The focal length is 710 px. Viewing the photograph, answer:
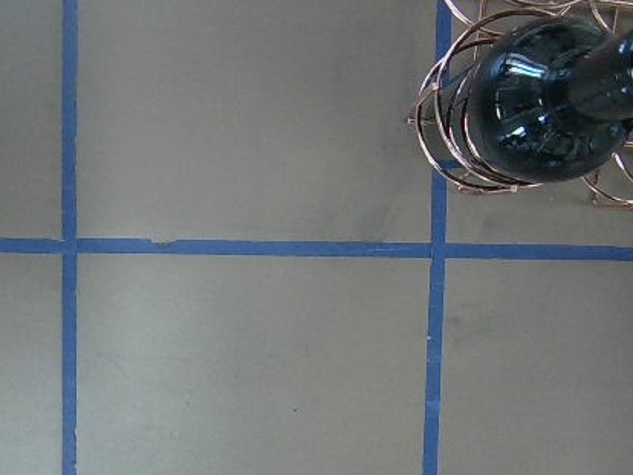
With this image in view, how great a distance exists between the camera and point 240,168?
467 millimetres

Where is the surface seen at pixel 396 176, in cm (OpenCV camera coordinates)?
(5.3, -4.0, 46.8)

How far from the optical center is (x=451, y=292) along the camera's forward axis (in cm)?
47.1

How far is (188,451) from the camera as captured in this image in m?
0.474

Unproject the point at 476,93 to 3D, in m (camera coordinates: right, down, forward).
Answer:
(0.071, -0.064, 0.317)

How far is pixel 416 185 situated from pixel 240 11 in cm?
16.1

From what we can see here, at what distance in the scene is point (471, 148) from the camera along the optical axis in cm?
34.0

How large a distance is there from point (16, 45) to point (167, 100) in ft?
0.343

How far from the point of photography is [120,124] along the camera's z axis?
46.6 centimetres

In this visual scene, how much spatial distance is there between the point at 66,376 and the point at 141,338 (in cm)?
5.7

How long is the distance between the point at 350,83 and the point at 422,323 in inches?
6.51

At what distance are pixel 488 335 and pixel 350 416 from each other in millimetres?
107

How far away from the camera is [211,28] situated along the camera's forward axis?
0.464 meters

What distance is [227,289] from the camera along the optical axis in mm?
470

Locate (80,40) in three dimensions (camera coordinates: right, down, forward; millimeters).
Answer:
(-154, -128, 463)

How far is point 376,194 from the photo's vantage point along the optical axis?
1.537 ft

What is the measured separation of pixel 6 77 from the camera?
46.4 centimetres

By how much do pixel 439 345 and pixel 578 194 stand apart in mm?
136
